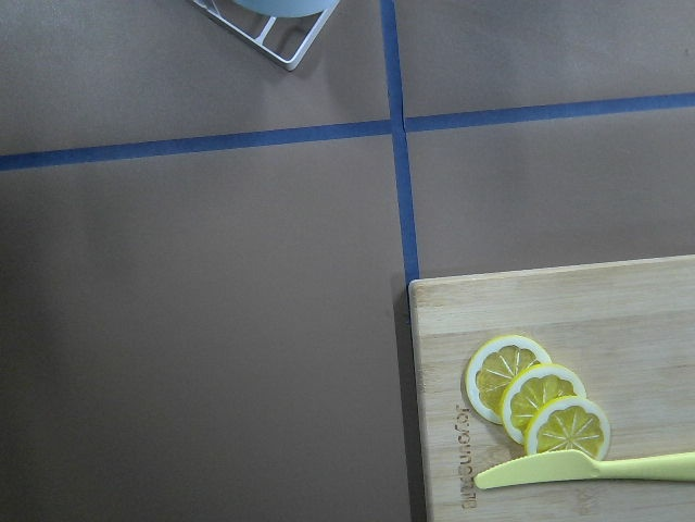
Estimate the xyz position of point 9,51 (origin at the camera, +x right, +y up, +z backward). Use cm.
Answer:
(-23.4, 14.6, -34.6)

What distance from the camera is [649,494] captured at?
0.348m

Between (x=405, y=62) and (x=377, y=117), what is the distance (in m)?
0.043

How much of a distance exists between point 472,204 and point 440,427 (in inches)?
6.11

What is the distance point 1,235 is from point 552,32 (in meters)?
0.408

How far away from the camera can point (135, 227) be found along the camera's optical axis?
349 mm

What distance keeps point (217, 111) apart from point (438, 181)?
0.526 feet

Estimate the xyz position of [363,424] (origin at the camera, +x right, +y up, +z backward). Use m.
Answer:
(0.011, -0.112, -0.353)

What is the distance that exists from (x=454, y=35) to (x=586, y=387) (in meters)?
0.259

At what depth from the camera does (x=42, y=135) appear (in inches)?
13.65

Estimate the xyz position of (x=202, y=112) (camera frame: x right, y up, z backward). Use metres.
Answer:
(-0.100, 0.105, -0.349)

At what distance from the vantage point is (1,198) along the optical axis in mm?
347

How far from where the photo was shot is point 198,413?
0.351 m

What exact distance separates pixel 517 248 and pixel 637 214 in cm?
8.9

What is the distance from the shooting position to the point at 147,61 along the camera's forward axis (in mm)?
348

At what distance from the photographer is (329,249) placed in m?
0.352

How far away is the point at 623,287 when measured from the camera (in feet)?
1.127

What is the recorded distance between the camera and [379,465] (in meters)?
0.354
